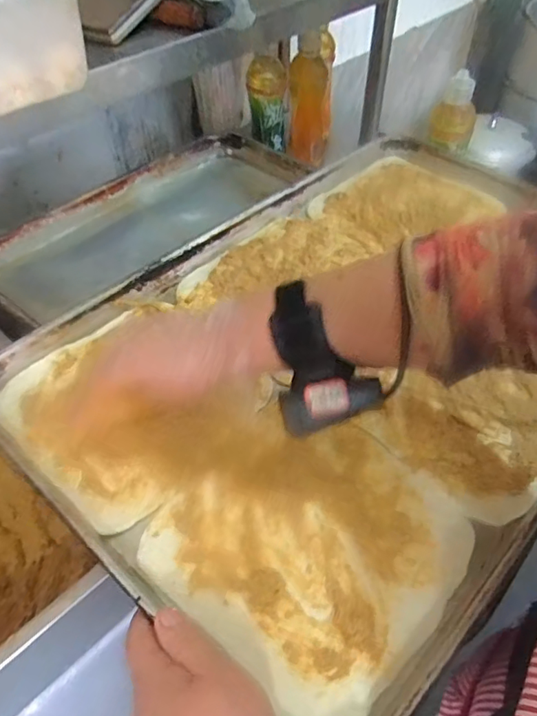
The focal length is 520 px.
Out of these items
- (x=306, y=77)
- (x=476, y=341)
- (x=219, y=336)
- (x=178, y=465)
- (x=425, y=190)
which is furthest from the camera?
(x=306, y=77)

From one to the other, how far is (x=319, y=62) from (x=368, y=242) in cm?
50.8

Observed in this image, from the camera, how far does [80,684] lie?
45.4cm

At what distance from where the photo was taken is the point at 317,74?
92.5 cm

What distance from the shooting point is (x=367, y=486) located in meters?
0.378

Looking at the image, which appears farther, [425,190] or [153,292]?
[425,190]

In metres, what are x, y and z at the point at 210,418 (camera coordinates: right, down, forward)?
(-0.044, 0.051, 0.410)

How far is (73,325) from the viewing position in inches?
18.84

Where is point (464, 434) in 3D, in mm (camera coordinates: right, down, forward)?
(158, 63, 403)

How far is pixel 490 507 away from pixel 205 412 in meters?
0.227

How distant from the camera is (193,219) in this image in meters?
0.691

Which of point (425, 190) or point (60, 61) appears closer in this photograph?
point (60, 61)

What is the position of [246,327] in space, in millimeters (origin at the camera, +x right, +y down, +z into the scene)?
(-13, -18, 347)

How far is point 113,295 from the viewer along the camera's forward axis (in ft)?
1.619

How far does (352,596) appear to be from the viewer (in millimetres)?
320

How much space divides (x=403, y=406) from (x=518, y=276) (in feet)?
0.542

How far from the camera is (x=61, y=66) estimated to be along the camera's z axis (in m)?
0.524

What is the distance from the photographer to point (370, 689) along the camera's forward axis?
28.6 cm

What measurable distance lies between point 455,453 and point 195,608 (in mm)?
222

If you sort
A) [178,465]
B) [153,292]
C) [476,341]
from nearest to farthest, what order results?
[476,341] < [178,465] < [153,292]

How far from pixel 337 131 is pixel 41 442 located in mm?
1258

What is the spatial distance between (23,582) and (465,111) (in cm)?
83.7

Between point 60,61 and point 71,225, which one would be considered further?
point 71,225
